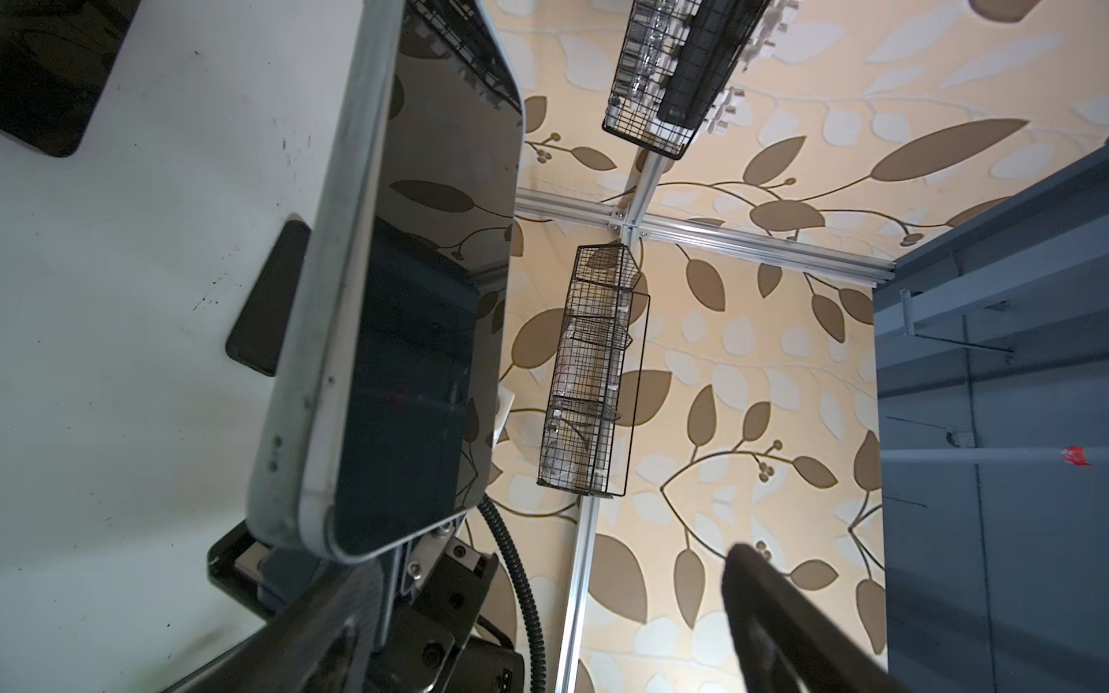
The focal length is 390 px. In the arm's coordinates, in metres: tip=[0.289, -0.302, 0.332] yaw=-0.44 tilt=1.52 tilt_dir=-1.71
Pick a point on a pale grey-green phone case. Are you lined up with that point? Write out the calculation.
Pale grey-green phone case: at (342, 240)
Spot straight below the gripper: (399, 546)
Offset right in the image ≈ 0.065 m (as if seen from straight overhead; perspective puts the point's pixel left of the landing spot)
Offset up in the image ≈ 0.006 m
Image right, in the arm's axes = (cos(yaw), sin(yaw)) = (cos(-0.44), sin(-0.44)) = (0.905, -0.426)
Image up, in the arm's axes = (-sin(yaw), cos(yaw)) = (0.426, 0.905)
Move = offset right * image right + offset up * image up = 0.065 * (0.905, -0.426) + 0.006 * (0.426, 0.905) = (0.061, -0.022) m
Target = tip + move = (0.289, -0.302) + (0.061, -0.022) = (0.350, -0.324) m
Distance to move = sqrt(0.061^2 + (-0.022)^2) = 0.065 m
Lined up (within 0.02 m)? 0.065 >= 0.02, so no
